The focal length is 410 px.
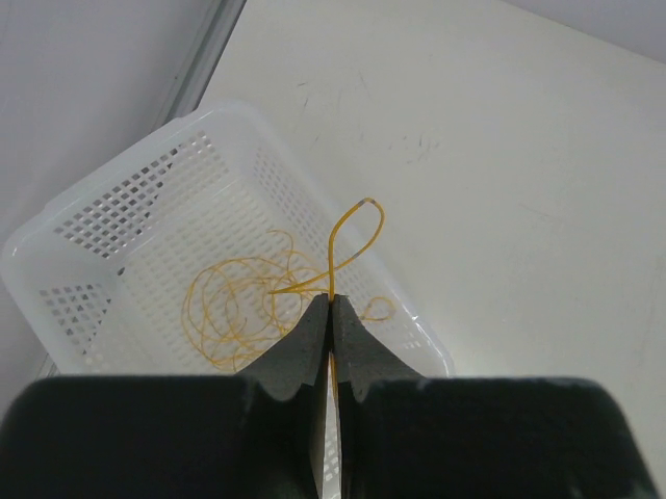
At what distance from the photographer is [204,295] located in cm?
44.7

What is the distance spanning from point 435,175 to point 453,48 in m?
0.175

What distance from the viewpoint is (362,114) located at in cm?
49.3

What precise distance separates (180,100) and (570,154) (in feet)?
1.621

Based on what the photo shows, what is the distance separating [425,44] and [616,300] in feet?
1.293

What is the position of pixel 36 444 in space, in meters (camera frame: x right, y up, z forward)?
(-0.021, -0.013, 0.030)

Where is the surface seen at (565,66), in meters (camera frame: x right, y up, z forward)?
(0.320, 0.255, 0.514)

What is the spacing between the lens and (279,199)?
43.6cm

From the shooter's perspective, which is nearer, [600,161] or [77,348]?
[77,348]

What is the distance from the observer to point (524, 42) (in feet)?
1.695

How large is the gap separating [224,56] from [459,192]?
1.093 ft

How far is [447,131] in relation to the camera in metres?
0.493

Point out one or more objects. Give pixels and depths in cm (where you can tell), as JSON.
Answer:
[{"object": "thin yellow cable", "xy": [344, 237]}, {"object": "white basket", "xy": [125, 198], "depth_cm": 39.5}]

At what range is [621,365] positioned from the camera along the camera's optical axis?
0.459 meters

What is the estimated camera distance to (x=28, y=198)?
0.370 m

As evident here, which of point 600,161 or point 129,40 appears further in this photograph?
point 600,161

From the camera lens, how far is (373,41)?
1.666ft

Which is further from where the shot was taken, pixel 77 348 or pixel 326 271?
pixel 326 271
